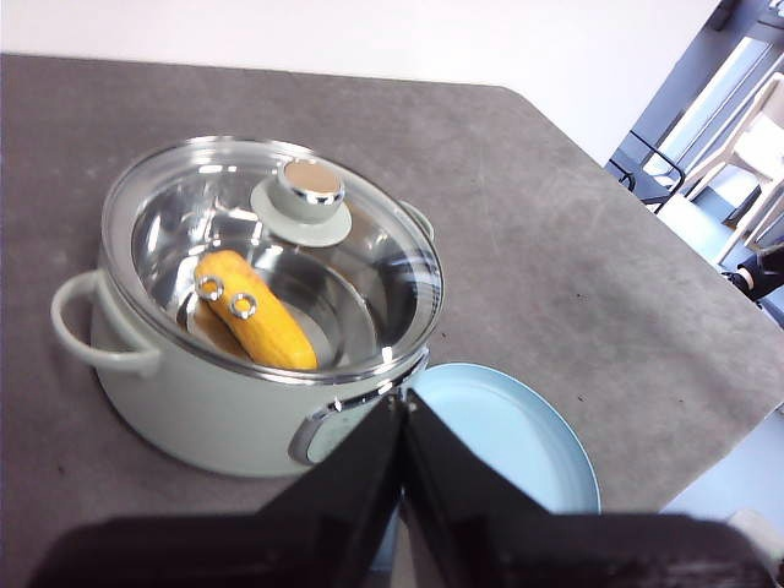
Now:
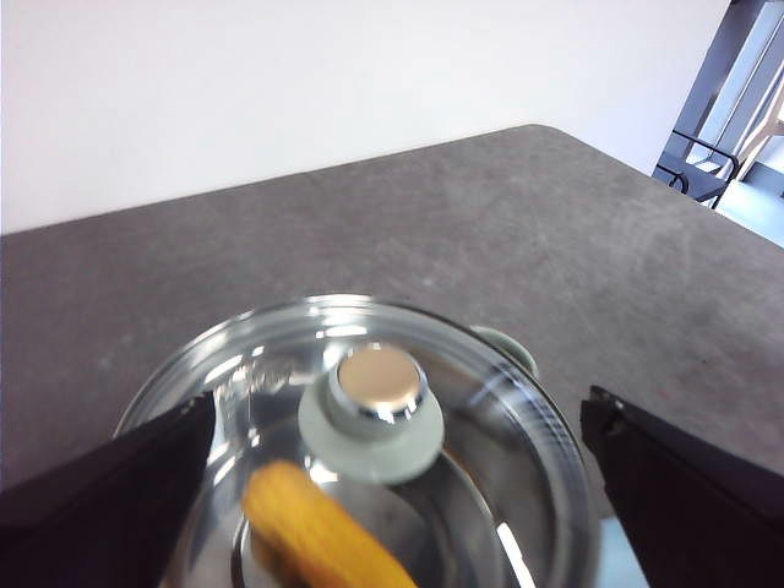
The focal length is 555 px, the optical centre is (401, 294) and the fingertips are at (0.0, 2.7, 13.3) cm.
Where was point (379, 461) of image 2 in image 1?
[301, 233]
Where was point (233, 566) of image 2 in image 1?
[180, 317]
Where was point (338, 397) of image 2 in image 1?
[282, 181]
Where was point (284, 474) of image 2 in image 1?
[230, 255]
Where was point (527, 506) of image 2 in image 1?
[395, 319]
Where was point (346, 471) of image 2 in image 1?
[277, 232]
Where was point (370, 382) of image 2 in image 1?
[305, 178]
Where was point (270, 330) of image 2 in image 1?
[242, 157]
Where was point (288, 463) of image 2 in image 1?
[235, 253]
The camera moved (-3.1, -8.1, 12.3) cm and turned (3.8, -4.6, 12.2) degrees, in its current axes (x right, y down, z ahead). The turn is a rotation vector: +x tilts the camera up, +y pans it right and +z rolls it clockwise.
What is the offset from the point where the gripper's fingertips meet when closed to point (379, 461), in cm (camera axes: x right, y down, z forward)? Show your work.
In image 1: (301, 233)
Lens distortion: small
Without the rotation = (301, 233) rotated by (-3.8, 4.6, -12.2) degrees = (340, 288)
Disparity in y = 288 − 461 = -173 px
Pixels from centre = 288 − 294 = -6 px
Depth = (focal length × move down − pixels from centre × move ahead) ÷ disparity = (555 × (-8.1) − (-6) × 12.3) ÷ (-173) = (-4495.5 − (-73.8)) ÷ (-173) = -4421.7 ÷ (-173) = 25.6 cm
Right of the camera = (x − centre x) × depth ÷ focal length = (379 − 401) × 25.6 ÷ 555 = -1.0 cm
Down from the camera = (y − centre y) × depth ÷ focal length = (461 − 294) × 25.6 ÷ 555 = 7.7 cm
From the fingertips = (right, down, depth) − fingertips = (-1.0, 7.7, 25.6) − (0.0, 2.7, 13.3) = (-1.0, 5.0, 12.3) cm
Is that point where the fingertips would close? no
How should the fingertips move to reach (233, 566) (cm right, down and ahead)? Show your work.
In image 1: (180, 317)
Lens distortion: small
Without the rotation = (180, 317) rotated by (-3.8, 4.6, -12.2) degrees = (242, 393)
Disparity in y = 393 − 566 = -173 px
Pixels from centre = 393 − 294 = 99 px
Depth = (focal length × move down − pixels from centre × move ahead) ÷ disparity = (555 × (-8.1) − 99 × 12.3) ÷ (-173) = (-4495.5 − 1217.7) ÷ (-173) = -5713.2 ÷ (-173) = 33.0 cm
Right of the camera ≈ -9.9 cm
Down from the camera ≈ 16.1 cm
From the fingertips = (right, down, depth) − fingertips = (-9.9, 16.1, 33.0) − (0.0, 2.7, 13.3) = (-9.9, 13.4, 19.7) cm
Is that point where the fingertips would close? no
